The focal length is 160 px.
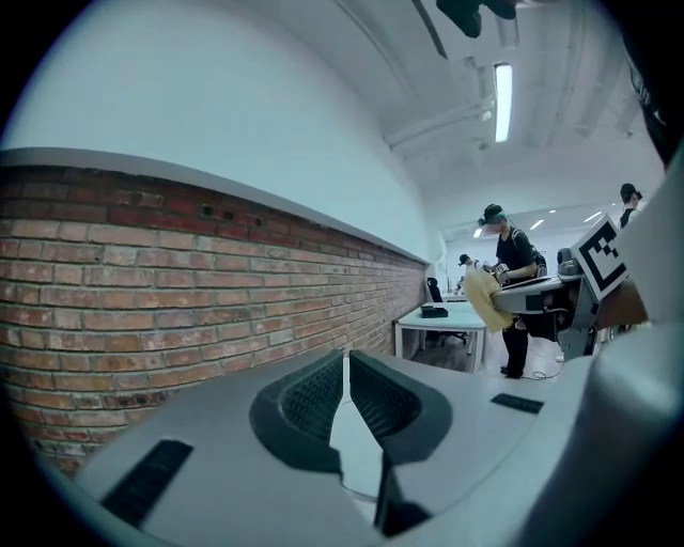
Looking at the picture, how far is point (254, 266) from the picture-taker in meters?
0.556

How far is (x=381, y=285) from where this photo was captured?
4.422 feet

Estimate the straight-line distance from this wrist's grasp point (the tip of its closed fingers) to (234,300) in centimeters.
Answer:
53.4

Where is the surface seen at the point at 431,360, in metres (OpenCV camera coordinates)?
(1.219, 1.253, 1.930)

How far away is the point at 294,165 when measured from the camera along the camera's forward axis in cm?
56.6

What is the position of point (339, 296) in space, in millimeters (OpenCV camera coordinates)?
(-26, 145, 916)

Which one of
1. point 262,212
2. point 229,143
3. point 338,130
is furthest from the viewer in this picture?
point 338,130

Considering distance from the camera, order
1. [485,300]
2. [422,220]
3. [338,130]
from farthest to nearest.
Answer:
[422,220]
[338,130]
[485,300]

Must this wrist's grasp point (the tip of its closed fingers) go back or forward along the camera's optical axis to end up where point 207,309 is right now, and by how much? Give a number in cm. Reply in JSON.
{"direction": "forward", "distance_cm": 30.2}

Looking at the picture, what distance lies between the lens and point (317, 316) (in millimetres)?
773

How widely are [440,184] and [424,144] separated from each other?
1234 millimetres

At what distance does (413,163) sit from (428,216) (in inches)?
44.86

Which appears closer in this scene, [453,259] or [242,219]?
[242,219]

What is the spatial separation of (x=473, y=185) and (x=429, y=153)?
1.302m

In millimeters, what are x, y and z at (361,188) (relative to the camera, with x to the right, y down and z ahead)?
(116, -540, 983)

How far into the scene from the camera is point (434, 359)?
194.1cm

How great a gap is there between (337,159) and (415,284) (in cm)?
201.6

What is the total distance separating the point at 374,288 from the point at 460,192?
10.093 feet

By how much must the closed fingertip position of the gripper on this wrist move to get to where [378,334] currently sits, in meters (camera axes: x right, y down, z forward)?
(0.275, 0.465, 1.134)

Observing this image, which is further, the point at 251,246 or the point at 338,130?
the point at 338,130

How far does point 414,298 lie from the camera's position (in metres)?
2.148

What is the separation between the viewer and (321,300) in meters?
0.802

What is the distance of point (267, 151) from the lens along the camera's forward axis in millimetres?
471

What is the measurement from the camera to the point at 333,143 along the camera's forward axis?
79.1cm

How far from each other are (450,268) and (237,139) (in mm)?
4726

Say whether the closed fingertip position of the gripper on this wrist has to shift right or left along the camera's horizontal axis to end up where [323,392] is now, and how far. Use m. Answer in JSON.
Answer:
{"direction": "left", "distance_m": 0.020}

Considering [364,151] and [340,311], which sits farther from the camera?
[364,151]
